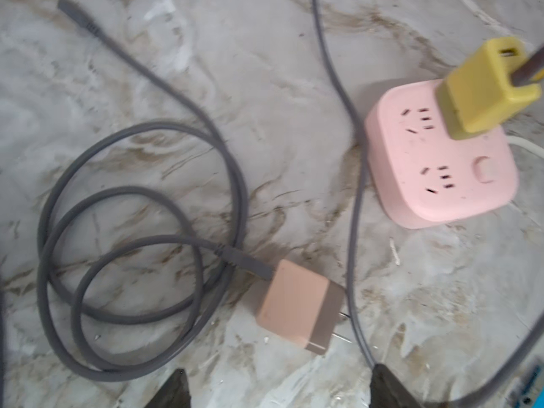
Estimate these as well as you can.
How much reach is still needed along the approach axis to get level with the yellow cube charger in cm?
12.5 cm
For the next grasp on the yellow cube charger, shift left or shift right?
right
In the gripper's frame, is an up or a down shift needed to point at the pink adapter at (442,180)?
up
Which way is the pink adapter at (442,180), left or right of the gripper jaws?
right
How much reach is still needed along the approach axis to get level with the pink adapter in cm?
12.2 cm
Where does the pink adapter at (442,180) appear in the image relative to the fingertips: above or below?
above
